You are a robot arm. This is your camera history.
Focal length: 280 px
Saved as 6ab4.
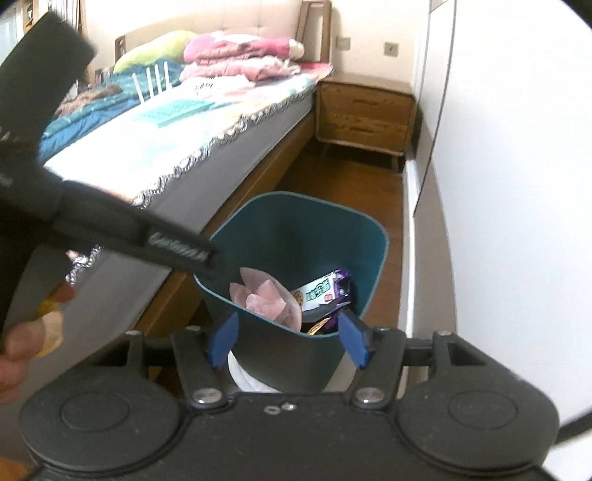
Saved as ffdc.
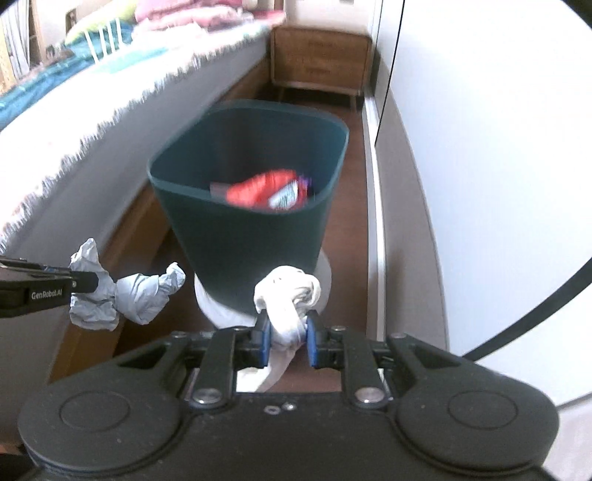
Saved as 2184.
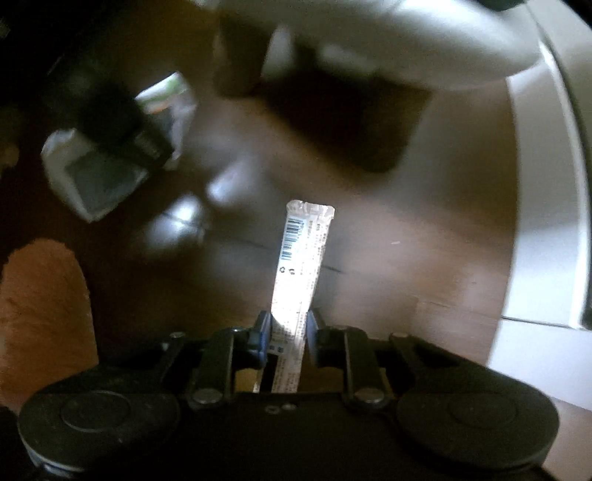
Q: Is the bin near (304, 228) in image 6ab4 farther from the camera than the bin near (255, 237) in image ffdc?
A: yes
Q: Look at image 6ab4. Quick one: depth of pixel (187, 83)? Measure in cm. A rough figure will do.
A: 96 cm
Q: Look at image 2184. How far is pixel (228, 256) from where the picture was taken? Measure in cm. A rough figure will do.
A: 24 cm
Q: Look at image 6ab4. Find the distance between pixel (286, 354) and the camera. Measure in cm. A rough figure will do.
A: 32 cm
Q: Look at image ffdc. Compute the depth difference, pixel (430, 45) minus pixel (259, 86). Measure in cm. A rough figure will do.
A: -70 cm
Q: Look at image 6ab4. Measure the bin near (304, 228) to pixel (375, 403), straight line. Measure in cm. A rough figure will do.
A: 42 cm
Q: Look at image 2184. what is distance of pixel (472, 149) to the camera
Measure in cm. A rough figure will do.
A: 25 cm
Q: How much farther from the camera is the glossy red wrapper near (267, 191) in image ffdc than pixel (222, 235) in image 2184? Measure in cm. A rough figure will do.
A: 11 cm
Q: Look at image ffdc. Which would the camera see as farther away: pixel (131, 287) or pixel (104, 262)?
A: pixel (104, 262)
